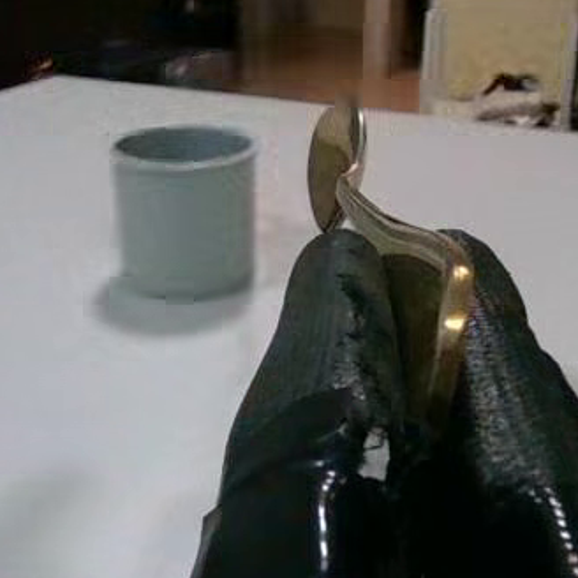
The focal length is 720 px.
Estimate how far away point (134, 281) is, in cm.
38.2
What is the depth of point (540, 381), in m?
0.065
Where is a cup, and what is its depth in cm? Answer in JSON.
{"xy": [184, 177], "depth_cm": 35.1}
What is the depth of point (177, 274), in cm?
37.3
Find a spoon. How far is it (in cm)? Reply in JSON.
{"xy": [427, 263], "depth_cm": 7.6}
